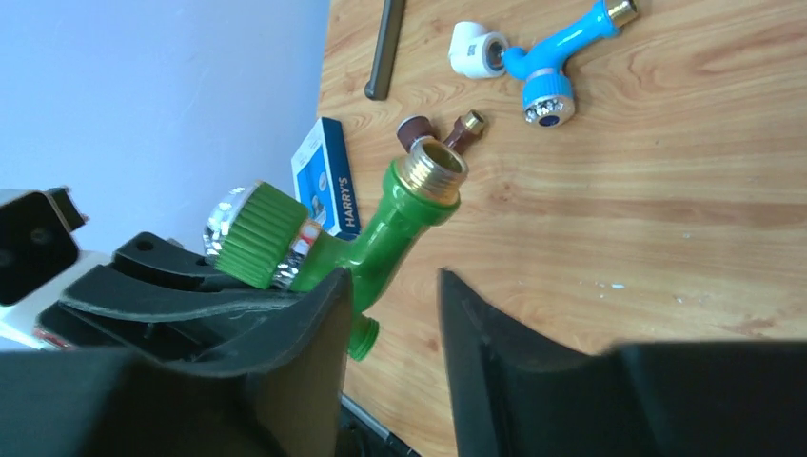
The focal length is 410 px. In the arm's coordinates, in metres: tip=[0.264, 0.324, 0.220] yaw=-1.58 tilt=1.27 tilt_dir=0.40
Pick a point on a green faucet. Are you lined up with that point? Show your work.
Green faucet: pixel (270, 247)
Where the gripper would land, going straight down: (386, 275)
Gap right in the image ≈ -0.019 m
Gap up in the image ≈ 0.010 m
Image right, in the arm's axes = (cos(yaw), sin(yaw)) = (cos(-1.58), sin(-1.58)) = (-0.009, -1.000)
Image up, in the arm's axes = (-sin(yaw), cos(yaw)) = (1.000, -0.009)
Move = gap right × image right + gap up × image up = -0.019 × (-0.009, -1.000) + 0.010 × (1.000, -0.009) = (0.010, 0.019) m
Target = tip + move = (0.264, 0.324) + (0.010, 0.019) = (0.274, 0.343) m
Distance to move = √(0.010² + 0.019²) = 0.021 m
Lined up (within 0.02 m)? 0.021 ≥ 0.02, so no
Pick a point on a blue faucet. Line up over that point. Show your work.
Blue faucet: pixel (533, 67)
Where the gripper would land, going straight down: (386, 275)
Gap right in the image ≈ -0.050 m, ignoring height (the point only appears right of the landing spot because of the viewpoint)
Gap up in the image ≈ 0.176 m
Image right, in the arm's axes = (cos(yaw), sin(yaw)) = (cos(-1.58), sin(-1.58)) = (-0.009, -1.000)
Image up, in the arm's axes = (-sin(yaw), cos(yaw)) = (1.000, -0.009)
Move = gap right × image right + gap up × image up = -0.050 × (-0.009, -1.000) + 0.176 × (1.000, -0.009) = (0.176, 0.048) m
Target = tip + move = (0.264, 0.324) + (0.176, 0.048) = (0.440, 0.372) m
Distance to move = √(0.176² + 0.048²) = 0.182 m
Already lined up (within 0.02 m)? 0.182 ≥ 0.02, so no
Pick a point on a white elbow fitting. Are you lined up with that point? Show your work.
White elbow fitting: pixel (478, 48)
Where the gripper would land, going straight down: (386, 275)
Gap right in the image ≈ -0.092 m, ignoring height (the point only appears right of the landing spot because of the viewpoint)
Gap up in the image ≈ 0.210 m
Image right, in the arm's axes = (cos(yaw), sin(yaw)) = (cos(-1.58), sin(-1.58)) = (-0.009, -1.000)
Image up, in the arm's axes = (-sin(yaw), cos(yaw)) = (1.000, -0.009)
Move = gap right × image right + gap up × image up = -0.092 × (-0.009, -1.000) + 0.210 × (1.000, -0.009) = (0.211, 0.090) m
Target = tip + move = (0.264, 0.324) + (0.211, 0.090) = (0.475, 0.414) m
Distance to move = √(0.211² + 0.090²) = 0.229 m
Lined up (within 0.02 m)? 0.229 ≥ 0.02, so no
